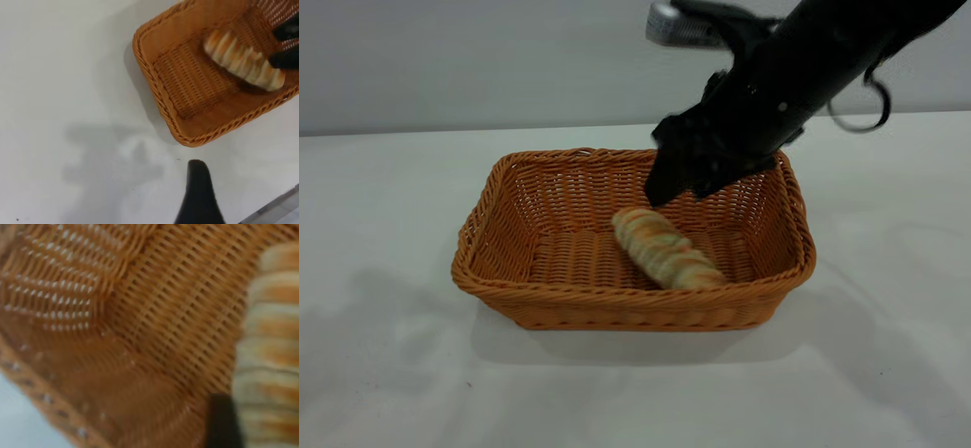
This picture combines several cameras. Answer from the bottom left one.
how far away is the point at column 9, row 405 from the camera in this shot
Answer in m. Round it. 0.31 m
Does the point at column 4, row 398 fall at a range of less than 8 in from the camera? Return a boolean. False
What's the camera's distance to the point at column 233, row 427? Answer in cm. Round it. 10 cm
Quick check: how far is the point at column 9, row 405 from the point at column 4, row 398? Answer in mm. 8 mm
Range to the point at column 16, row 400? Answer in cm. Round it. 31 cm
